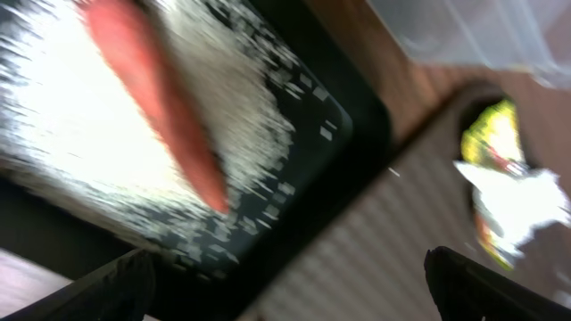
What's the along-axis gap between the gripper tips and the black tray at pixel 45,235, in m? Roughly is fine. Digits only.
0.05
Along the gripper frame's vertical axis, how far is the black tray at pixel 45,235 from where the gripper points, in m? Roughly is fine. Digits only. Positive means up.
-0.03
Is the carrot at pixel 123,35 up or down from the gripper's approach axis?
up
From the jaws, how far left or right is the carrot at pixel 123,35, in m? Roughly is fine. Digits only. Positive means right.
-0.08
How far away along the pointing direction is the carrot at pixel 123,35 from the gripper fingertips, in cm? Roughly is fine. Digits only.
8
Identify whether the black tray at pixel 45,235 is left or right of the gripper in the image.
left
